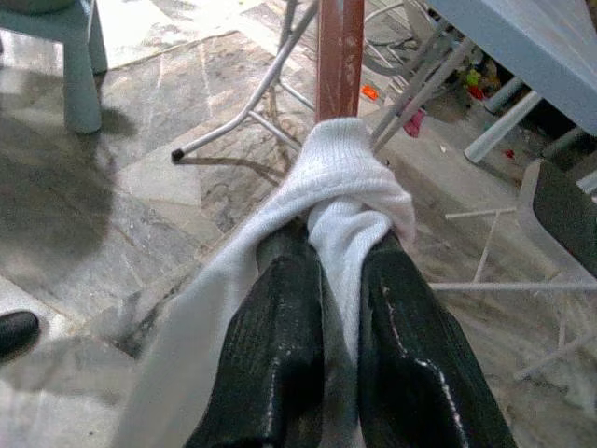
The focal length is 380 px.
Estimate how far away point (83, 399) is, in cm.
68.9
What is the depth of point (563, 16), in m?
0.678
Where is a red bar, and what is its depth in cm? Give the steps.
Location: (340, 56)
Opposite edges: (316, 60), (361, 62)
Size in pixels = sqrt((361 - 316)^2 + (62 - 60)^2) = 45 px
Real size: about 1.3 cm
Depth = focal length * real size / size in pixels = 380 * 1.3 / 45 = 11.0 cm
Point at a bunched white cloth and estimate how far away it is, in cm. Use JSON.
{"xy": [347, 182], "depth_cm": 8.4}
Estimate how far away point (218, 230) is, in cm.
98.4
